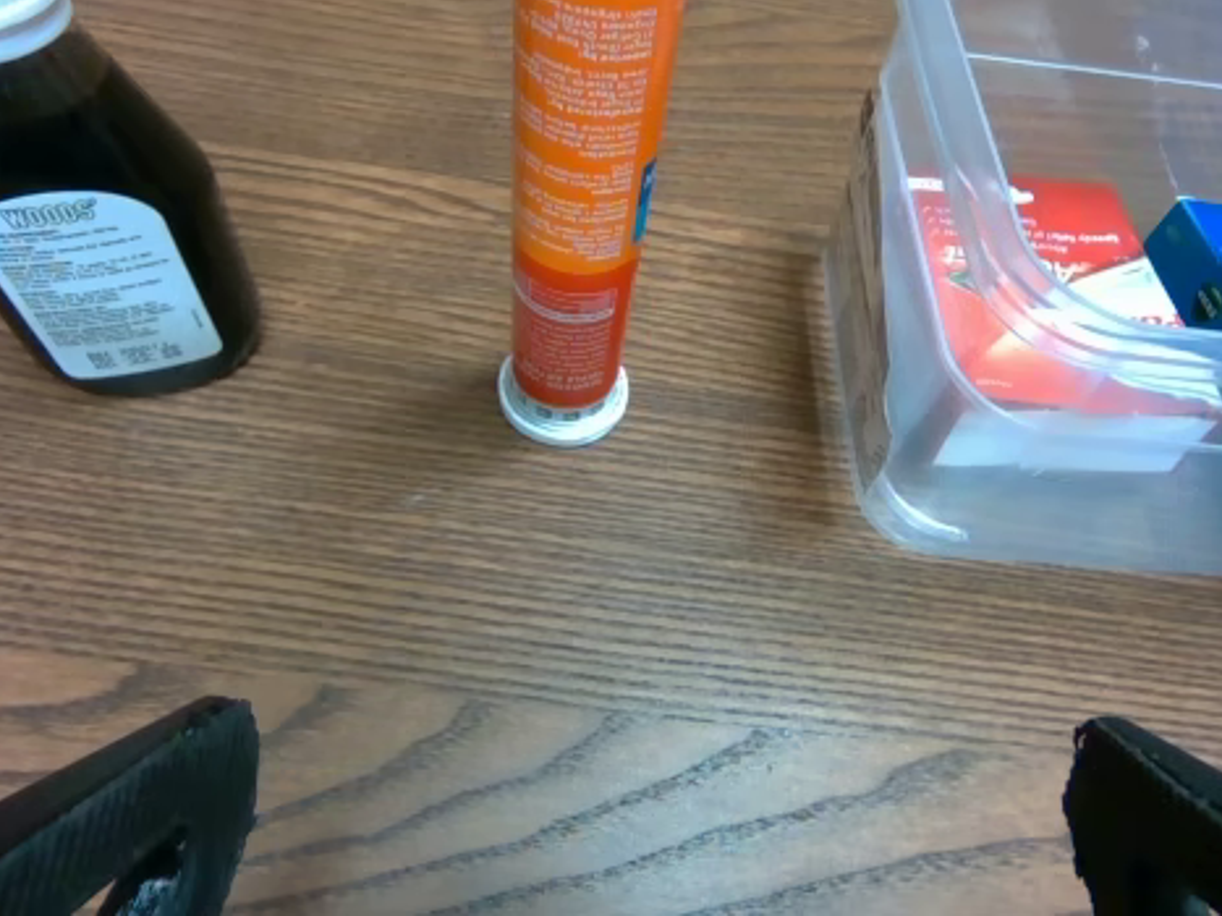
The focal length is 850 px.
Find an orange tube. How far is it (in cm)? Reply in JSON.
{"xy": [595, 24], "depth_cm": 12.4}
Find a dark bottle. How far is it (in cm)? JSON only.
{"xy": [66, 181], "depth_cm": 15.6}
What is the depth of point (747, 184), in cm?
28.5
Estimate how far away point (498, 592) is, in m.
0.198
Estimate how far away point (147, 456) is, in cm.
20.3
